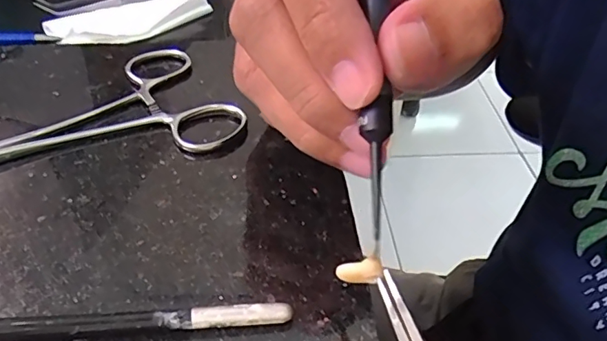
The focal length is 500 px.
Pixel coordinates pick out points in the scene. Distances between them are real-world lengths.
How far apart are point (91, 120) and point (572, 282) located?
24.7cm

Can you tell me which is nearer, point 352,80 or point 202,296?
point 352,80

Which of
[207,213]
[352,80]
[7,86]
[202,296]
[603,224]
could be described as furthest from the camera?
[603,224]

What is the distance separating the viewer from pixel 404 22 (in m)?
0.13

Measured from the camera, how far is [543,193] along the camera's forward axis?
305mm

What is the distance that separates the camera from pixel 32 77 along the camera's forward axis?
0.23 m

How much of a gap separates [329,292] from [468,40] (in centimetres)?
7.9

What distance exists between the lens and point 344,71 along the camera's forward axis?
0.13 m

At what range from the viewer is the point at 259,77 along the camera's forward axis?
0.497ft

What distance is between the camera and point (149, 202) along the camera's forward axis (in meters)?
0.17

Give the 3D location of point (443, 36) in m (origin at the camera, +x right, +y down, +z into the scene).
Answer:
(0.034, -0.033, 0.133)

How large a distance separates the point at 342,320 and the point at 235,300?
3.2 cm

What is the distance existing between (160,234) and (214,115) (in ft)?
0.22

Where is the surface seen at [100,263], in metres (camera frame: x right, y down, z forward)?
(-0.066, 0.030, 0.153)

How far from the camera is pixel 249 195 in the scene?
18.0 cm

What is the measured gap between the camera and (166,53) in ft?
0.80

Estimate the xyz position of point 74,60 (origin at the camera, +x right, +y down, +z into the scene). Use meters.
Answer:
(-0.114, -0.054, 0.241)

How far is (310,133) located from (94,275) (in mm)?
80

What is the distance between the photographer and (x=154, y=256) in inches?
6.18

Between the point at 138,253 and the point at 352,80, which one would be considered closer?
the point at 352,80

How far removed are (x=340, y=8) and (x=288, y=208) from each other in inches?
2.97

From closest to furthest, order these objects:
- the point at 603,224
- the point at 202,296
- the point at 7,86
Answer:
the point at 202,296, the point at 7,86, the point at 603,224

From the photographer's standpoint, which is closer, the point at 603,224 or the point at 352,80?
the point at 352,80
